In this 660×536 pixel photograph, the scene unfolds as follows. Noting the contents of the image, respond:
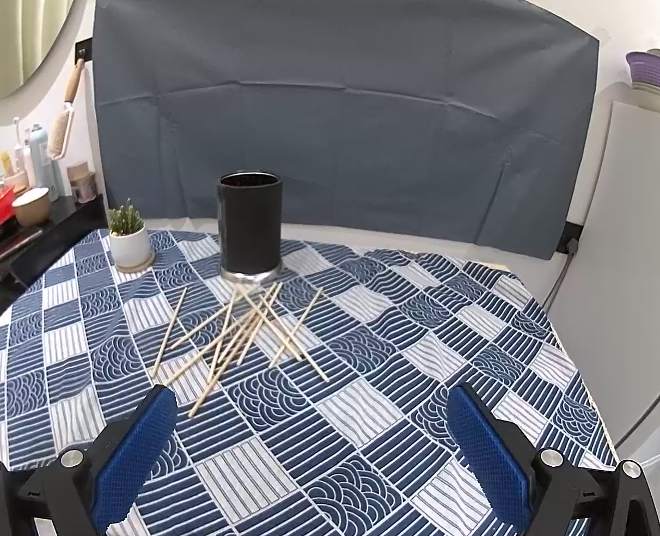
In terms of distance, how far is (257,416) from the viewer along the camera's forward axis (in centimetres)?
33.2

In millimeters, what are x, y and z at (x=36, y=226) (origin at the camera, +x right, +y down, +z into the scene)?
(-635, -107, 518)

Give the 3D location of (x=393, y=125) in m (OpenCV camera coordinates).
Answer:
(0.133, -0.293, 0.637)

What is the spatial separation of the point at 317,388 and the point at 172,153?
60.2 centimetres

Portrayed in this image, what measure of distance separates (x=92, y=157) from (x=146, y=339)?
58.2 centimetres

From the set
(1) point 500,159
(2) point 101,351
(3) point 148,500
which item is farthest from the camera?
(1) point 500,159

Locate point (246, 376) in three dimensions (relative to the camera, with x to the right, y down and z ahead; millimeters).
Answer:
(-99, 130, 378)

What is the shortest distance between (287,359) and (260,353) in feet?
0.12

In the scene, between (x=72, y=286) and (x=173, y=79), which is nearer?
(x=72, y=286)

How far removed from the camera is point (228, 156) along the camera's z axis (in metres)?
0.68

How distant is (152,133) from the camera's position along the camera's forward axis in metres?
0.64

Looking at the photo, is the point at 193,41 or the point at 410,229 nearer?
the point at 193,41

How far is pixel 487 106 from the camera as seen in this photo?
1.969 ft

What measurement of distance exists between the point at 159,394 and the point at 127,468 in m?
0.03

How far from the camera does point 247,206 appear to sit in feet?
1.61

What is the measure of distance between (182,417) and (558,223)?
35.77 inches

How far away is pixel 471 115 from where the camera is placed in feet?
2.01

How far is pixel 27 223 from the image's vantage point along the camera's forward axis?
1.698 ft

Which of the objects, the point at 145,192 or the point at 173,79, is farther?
the point at 145,192

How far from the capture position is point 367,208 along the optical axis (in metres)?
0.73

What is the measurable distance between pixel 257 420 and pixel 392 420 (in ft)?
0.49

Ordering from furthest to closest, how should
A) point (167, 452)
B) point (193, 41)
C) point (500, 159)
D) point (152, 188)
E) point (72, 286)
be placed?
point (152, 188) → point (500, 159) → point (193, 41) → point (72, 286) → point (167, 452)

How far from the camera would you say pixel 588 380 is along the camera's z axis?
0.61 metres
